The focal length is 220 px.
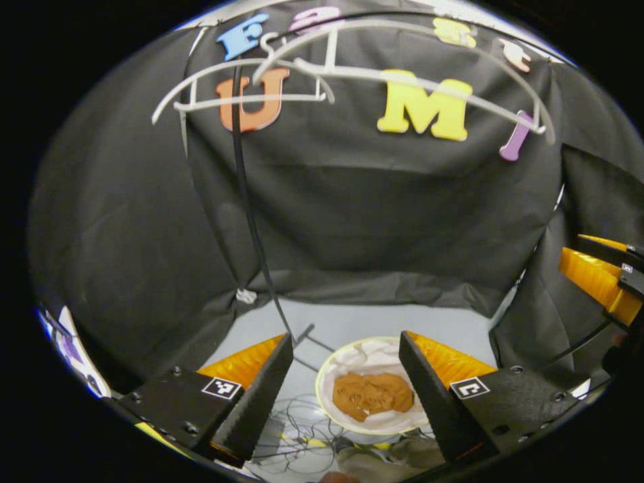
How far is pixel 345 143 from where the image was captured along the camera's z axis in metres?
0.651

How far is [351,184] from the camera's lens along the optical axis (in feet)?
2.424

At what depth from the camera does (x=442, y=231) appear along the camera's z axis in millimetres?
779

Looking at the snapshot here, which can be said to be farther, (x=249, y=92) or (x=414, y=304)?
(x=414, y=304)

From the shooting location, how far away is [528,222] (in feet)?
1.948

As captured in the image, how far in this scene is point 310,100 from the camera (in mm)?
575

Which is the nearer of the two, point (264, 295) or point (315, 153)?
point (315, 153)

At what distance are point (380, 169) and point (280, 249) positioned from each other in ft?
1.977

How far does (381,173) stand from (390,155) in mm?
80

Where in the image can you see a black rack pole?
(251, 221)

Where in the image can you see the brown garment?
(372,394)

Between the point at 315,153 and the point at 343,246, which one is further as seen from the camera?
the point at 343,246

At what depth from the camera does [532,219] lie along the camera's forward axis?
57.8cm

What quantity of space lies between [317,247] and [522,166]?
959 millimetres

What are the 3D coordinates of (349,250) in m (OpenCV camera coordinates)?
(0.121, 0.045, 0.935)

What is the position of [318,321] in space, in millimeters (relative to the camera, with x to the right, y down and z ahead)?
(-28, 460, 1022)

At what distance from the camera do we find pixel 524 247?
2.103ft

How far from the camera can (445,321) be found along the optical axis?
96.0cm

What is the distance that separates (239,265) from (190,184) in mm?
550

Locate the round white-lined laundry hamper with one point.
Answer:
[350,355]
